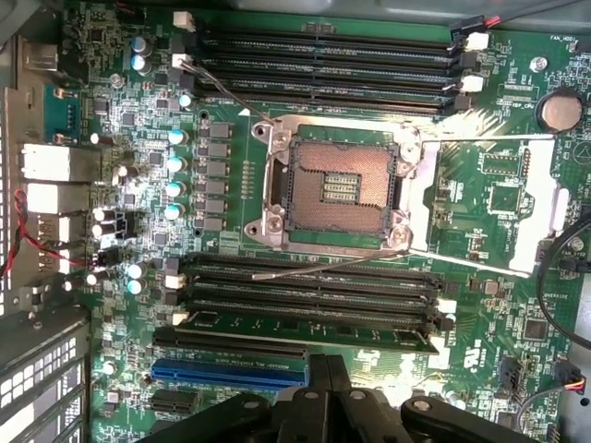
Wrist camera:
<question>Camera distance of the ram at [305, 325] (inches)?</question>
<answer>8.0 inches</answer>
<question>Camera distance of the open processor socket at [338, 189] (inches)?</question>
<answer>8.1 inches</answer>
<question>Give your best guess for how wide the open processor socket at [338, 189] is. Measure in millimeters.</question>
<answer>70 millimeters</answer>
